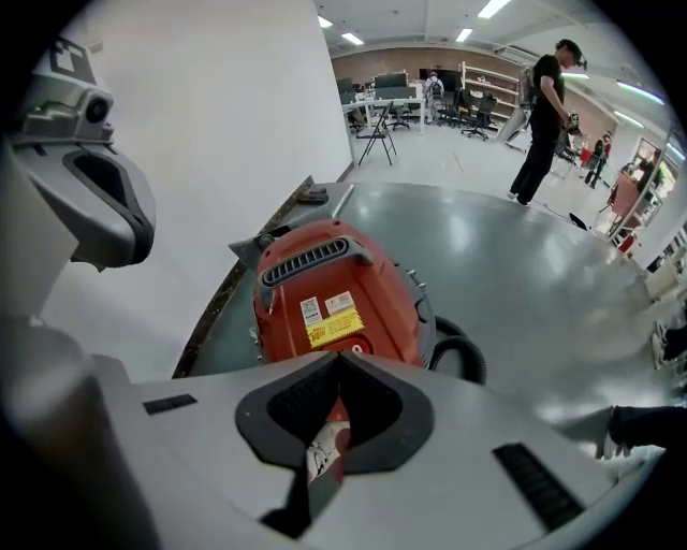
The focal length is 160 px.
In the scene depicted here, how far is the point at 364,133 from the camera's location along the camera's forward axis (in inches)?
68.70

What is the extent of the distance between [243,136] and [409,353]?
3.729ft

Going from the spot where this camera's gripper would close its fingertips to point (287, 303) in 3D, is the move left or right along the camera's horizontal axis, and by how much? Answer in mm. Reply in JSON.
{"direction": "left", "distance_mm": 63}

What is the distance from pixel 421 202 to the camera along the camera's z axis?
904mm

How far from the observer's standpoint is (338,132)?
1.530 m

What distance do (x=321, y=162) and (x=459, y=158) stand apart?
2.114 m

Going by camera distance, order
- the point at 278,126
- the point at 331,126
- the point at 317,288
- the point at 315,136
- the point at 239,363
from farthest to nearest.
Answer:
1. the point at 331,126
2. the point at 315,136
3. the point at 278,126
4. the point at 239,363
5. the point at 317,288

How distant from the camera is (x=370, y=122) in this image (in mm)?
2913

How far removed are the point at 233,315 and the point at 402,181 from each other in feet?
6.540

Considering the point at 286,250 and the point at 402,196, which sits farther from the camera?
the point at 402,196

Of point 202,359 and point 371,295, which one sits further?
point 202,359

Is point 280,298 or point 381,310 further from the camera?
point 280,298

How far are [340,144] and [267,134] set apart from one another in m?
1.169

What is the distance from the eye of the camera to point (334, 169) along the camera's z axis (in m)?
1.626

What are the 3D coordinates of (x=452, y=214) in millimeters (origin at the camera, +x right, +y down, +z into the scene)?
(623, -332, 802)

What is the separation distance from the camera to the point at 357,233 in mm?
235

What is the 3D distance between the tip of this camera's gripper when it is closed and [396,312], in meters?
0.092

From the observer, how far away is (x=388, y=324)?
163mm

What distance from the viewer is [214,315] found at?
0.693 m

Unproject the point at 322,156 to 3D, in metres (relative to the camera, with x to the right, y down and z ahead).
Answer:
(-0.209, -1.124, 1.371)

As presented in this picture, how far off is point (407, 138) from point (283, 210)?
323.1cm

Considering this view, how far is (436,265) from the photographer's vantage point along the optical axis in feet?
2.138

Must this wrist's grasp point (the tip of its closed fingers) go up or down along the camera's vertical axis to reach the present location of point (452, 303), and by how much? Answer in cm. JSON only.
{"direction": "down", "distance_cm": 6.8}

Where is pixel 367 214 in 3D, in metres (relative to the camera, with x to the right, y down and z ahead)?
(0.140, -0.344, 0.927)

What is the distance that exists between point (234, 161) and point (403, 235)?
38.00 inches

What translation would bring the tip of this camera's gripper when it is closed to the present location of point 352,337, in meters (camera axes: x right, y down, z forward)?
(0.016, 0.016, 0.056)

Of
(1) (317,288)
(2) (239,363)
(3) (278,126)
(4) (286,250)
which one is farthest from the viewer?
(3) (278,126)
